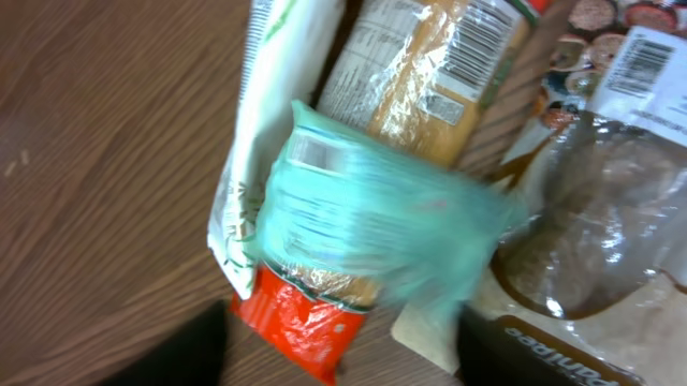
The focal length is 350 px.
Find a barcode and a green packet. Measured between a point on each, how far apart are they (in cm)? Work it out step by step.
Barcode: pixel (647, 57), depth ≈ 15.3 cm
Green packet: pixel (368, 214), depth ≈ 16.5 cm
Offset across the image ≈ 14.2 cm
Depth offset = 16.5 - 15.3 = 1.2 cm
Total distance = √(offset across the image² + depth offset²) = √(14.2² + 1.2²) = 14.3 cm
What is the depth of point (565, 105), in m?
0.172
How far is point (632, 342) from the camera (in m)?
0.168
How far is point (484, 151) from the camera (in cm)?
19.6
